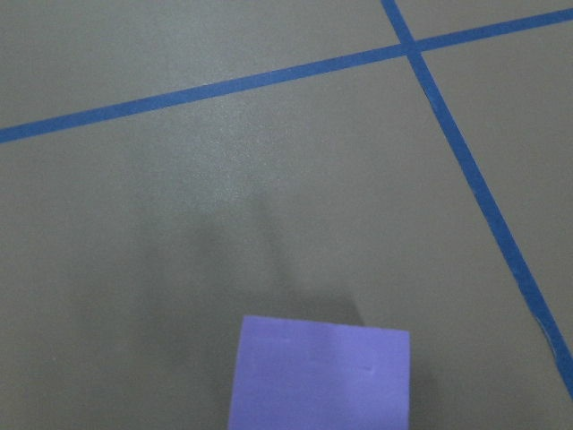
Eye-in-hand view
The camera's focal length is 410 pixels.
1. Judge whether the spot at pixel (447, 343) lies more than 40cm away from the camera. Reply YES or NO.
NO.
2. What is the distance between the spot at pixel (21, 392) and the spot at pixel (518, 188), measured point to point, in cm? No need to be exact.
28cm.
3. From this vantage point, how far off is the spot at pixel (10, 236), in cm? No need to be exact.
22cm.
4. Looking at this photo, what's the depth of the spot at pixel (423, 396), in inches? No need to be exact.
8in.
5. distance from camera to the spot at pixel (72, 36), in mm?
265mm.
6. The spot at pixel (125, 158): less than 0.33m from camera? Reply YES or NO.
YES.
